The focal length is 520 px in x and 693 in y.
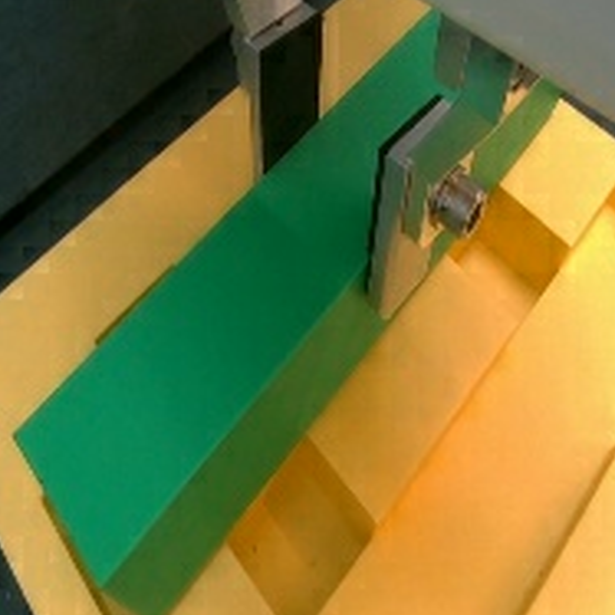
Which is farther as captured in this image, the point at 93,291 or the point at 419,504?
the point at 93,291

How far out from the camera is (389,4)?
0.775ft

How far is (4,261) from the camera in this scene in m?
0.249

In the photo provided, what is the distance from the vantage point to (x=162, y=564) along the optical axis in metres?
0.114

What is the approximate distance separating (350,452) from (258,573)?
4.3 cm

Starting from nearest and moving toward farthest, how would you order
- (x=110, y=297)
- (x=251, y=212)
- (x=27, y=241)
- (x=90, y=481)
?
1. (x=90, y=481)
2. (x=251, y=212)
3. (x=110, y=297)
4. (x=27, y=241)

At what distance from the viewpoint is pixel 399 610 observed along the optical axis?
5.56 inches

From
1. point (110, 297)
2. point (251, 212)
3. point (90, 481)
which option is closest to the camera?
point (90, 481)

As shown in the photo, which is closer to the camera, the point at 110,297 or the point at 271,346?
the point at 271,346

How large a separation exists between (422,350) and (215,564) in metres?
0.080

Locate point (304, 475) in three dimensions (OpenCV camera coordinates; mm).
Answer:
(-1, 43, 173)

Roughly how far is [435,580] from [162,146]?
0.213 metres

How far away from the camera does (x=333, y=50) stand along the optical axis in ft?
0.736

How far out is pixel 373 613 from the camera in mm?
141

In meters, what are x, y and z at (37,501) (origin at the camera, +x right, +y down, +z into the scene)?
(-0.079, 0.043, 0.147)

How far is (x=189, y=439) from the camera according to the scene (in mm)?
109

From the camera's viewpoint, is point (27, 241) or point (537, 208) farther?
point (27, 241)

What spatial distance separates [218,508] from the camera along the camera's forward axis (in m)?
0.123

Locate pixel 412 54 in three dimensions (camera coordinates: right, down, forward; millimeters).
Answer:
(33, -59, 163)

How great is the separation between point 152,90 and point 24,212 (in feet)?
0.272

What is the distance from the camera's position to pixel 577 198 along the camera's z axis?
0.189 m

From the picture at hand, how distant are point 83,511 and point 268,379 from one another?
43 mm

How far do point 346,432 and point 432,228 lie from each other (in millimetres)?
62
